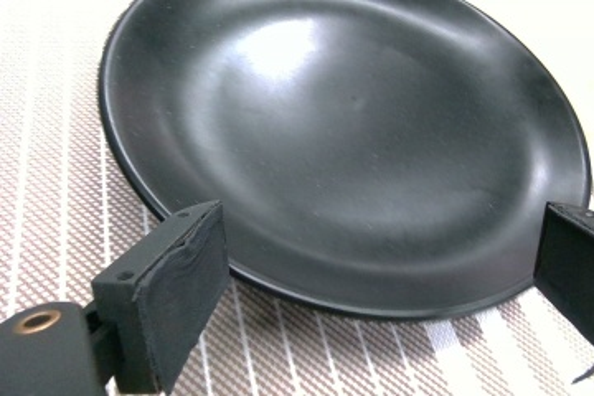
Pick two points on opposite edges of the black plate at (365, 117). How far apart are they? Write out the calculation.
True size ≈ 18.9 cm
Edges: (117, 159), (586, 159)
Apparent size = 586 - 117 = 469 px
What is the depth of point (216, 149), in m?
0.14
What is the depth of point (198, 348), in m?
0.11
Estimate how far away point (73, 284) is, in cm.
11.5
